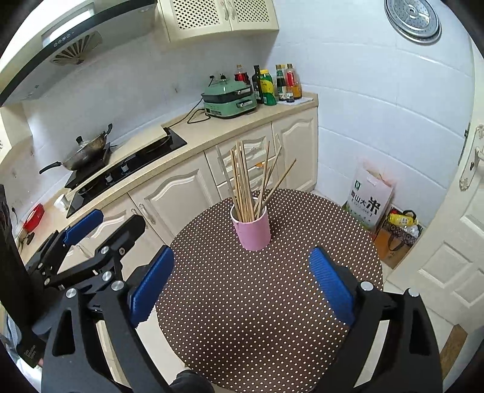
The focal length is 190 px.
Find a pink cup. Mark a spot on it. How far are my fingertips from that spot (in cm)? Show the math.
Where the fingertips would meet: at (241, 247), depth ≈ 12.9 cm
Pink cup: at (254, 235), depth ≈ 38.7 cm
Forward = object depth - fingertip depth = 38.7 - 12.9 = 25.8 cm
Right of the fingertips ≈ 2.9 cm
Down from the fingertips ≈ 4.6 cm
Straight-line distance = √(forward² + right² + down²) = √(25.8² + 2.9² + 4.6²) = 26.4 cm
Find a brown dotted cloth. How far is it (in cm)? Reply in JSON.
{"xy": [249, 319], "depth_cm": 30.9}
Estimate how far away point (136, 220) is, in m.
0.129
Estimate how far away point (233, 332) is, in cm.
29.3
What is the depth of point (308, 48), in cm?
79.5
